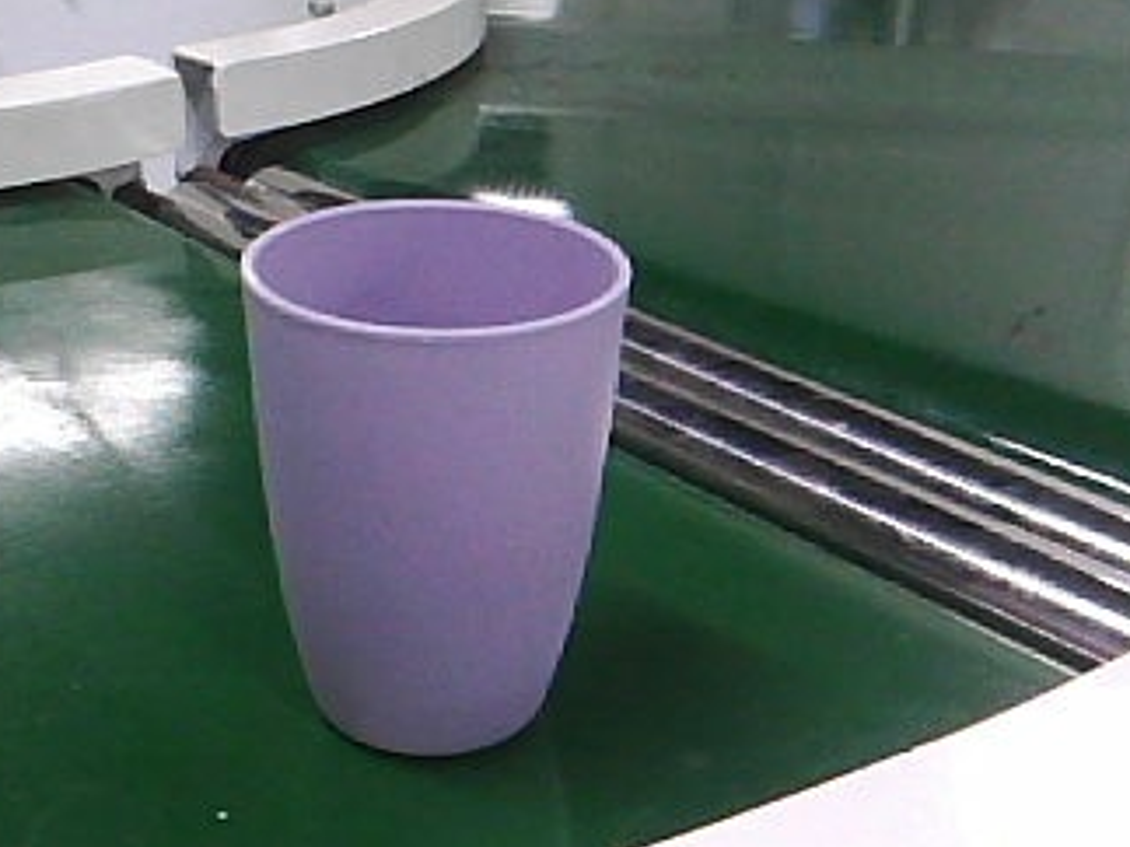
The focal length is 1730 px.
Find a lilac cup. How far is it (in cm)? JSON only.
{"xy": [435, 470], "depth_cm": 32.5}
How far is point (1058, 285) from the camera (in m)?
0.628
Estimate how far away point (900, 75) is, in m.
0.889
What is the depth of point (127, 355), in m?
0.564
